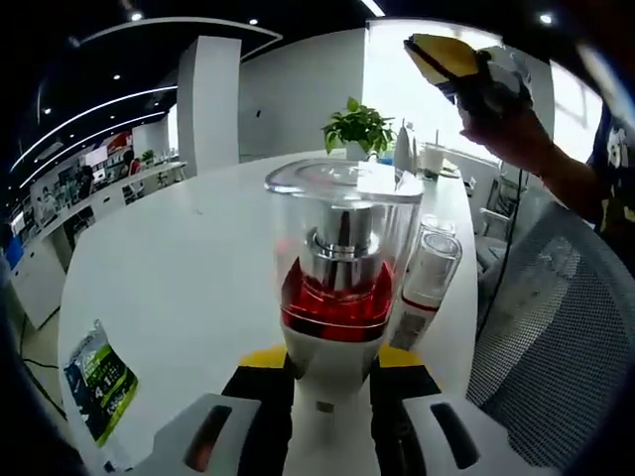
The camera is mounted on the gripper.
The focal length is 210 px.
Prompt: Tell me how much more distant the spot at pixel (230, 90) is than the white table at (189, 268).
(A) 42.9 inches
(B) 65.8 inches
Response: (B) 65.8 inches

Prompt: For this image, determine the depth of the smaller pump bottle at (429, 273).
(A) 2.6 inches
(B) 4.4 inches
Response: (B) 4.4 inches

Prompt: 80 inches — is the spot at pixel (377, 129) closer than that to the camera?
(A) No
(B) Yes
Response: (B) Yes

Prompt: Does the camera see the spot at pixel (211, 331) at a greater distance than the spot at pixel (353, 371)?
(A) Yes
(B) No
Response: (A) Yes

Prompt: how far between the white table at (189, 268) and the smaller pump bottle at (429, 273)
(A) 38.7 inches
(B) 12.4 inches
(C) 21.9 inches
Response: (B) 12.4 inches

